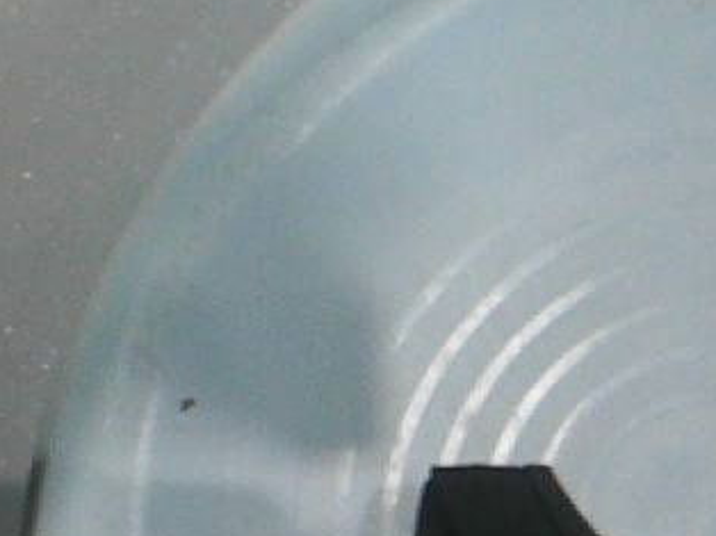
Q: Estimate how far from the lens the point at (516, 19) is.
A. 309 mm
B. 143 mm
C. 66 mm
D. 31 mm
A: B.
Q: What's the 3D distance the point at (181, 468) to the point at (39, 85)?
A. 98 mm
B. 52 mm
A: B.
Q: Taking depth into account, what's the distance between the point at (676, 147) and the point at (516, 19)?
A. 49 mm
B. 28 mm
C. 85 mm
D. 146 mm
A: B.
Q: Please give distance of the point at (714, 135) from the point at (174, 190).
A. 72 mm
B. 135 mm
A: A.
